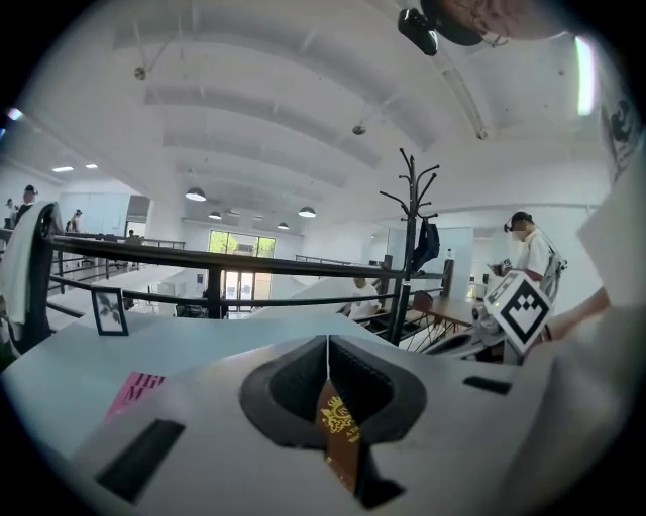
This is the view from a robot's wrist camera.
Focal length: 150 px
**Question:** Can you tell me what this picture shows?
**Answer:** It is a wide-angle view from a gripper holding a brown item with gold markings over a light tabletop, in a large white room with black railings, hanging lamps and several people.

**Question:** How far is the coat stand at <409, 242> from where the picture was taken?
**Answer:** The camera is 0.75 metres from the coat stand at <409, 242>.

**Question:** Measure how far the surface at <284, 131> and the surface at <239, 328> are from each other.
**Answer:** About 3.79 metres apart.

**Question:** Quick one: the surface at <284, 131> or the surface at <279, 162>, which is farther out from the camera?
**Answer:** Probably the surface at <279, 162>.

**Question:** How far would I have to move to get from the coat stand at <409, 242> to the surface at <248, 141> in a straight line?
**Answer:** They're about 4.16 metres apart.

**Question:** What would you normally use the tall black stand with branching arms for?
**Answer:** It is normally used for hanging up coats, hats and bags.

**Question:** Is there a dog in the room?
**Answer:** No, none is visible.

